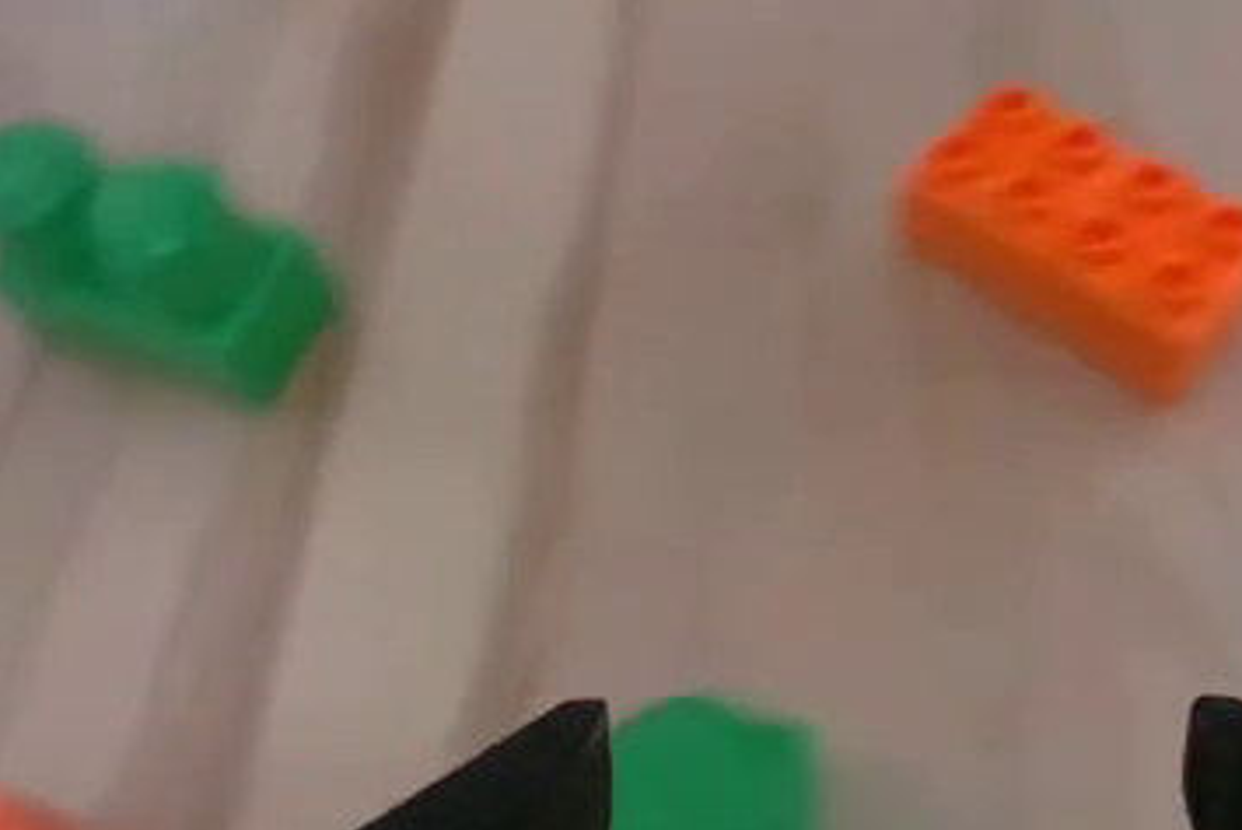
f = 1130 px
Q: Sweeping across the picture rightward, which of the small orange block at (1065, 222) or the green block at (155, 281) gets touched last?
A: The small orange block.
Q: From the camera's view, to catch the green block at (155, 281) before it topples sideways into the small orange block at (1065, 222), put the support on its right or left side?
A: Right.
